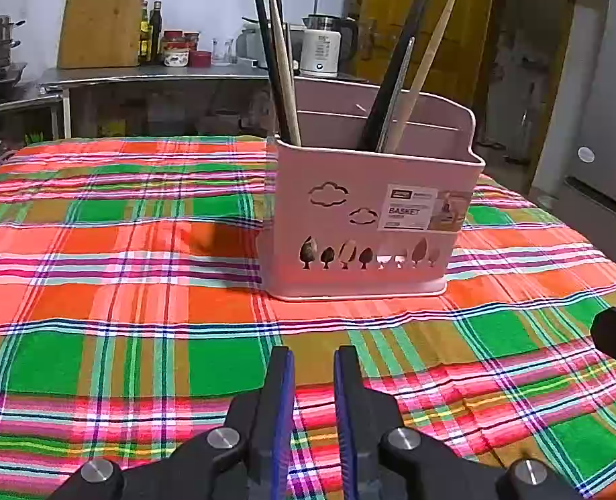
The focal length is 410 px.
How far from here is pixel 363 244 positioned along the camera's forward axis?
28.1cm

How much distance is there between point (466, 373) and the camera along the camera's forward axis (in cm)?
23.5

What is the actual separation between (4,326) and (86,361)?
0.070 m

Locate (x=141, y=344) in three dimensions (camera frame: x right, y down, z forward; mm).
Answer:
(-98, 56, 225)

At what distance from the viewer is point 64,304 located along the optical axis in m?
0.237

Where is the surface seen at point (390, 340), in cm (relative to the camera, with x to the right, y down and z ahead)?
(5.3, 5.9, 26.1)

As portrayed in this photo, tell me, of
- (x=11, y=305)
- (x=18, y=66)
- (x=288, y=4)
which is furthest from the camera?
(x=288, y=4)

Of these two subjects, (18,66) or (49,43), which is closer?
(18,66)

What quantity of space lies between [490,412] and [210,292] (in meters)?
0.196

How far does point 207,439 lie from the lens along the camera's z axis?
8.0cm

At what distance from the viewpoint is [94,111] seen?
1.351m

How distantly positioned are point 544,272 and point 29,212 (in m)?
0.500

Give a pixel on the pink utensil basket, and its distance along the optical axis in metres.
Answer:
(368, 212), 0.268 metres

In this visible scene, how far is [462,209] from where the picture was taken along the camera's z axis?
28.1 cm

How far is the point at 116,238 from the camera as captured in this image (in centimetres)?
31.4

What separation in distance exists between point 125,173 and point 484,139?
3.743 m

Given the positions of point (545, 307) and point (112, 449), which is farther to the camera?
point (545, 307)

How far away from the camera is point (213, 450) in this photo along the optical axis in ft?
0.251
